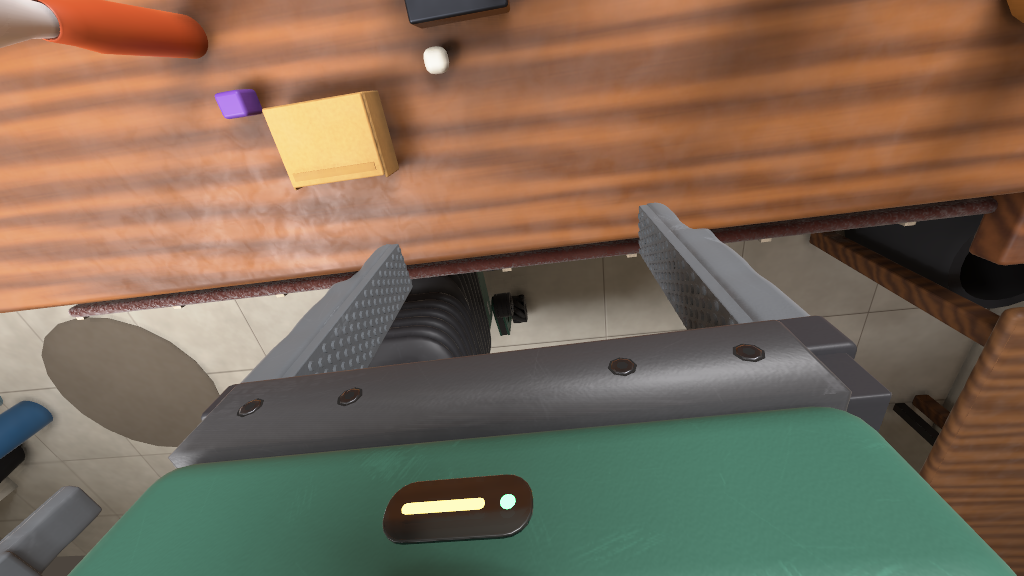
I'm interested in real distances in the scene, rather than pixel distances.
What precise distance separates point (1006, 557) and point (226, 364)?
3102 millimetres

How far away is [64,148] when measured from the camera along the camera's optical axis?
55.4cm

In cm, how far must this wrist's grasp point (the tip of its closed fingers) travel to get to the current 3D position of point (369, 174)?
38.4

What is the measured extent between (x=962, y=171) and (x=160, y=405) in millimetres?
3066

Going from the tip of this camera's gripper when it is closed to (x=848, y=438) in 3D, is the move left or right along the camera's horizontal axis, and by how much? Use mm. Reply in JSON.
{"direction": "right", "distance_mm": 38}

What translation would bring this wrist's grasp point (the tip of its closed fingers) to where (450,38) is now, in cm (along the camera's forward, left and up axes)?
(28.6, 7.7, 28.1)

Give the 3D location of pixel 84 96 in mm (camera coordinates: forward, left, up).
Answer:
(520, 568, 254)

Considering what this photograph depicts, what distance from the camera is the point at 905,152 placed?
0.509 m

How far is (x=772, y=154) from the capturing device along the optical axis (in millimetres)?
517

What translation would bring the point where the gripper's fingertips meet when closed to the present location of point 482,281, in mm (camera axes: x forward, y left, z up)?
(1182, 106, 4)

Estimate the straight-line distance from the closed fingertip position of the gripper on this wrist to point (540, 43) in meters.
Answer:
0.397

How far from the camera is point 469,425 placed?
62 millimetres

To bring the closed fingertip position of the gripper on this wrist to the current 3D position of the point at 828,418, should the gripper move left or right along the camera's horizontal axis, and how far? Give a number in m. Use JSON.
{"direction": "right", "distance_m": 0.038}

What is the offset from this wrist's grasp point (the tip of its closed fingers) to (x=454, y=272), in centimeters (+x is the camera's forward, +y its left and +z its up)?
(51.5, 10.6, 0.9)

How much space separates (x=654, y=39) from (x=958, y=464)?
54.92 inches

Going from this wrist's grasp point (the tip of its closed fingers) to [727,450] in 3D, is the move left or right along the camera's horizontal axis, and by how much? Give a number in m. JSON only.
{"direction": "right", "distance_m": 0.024}

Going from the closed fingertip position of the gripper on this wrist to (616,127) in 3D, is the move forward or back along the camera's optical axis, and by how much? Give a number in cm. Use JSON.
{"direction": "forward", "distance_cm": 32.5}

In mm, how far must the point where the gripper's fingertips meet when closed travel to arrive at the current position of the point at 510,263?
502

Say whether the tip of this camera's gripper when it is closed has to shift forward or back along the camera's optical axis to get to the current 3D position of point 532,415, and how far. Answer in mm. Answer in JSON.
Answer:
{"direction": "back", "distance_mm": 123}

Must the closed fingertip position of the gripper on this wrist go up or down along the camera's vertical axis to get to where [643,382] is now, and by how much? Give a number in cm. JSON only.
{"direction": "down", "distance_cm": 3.4}
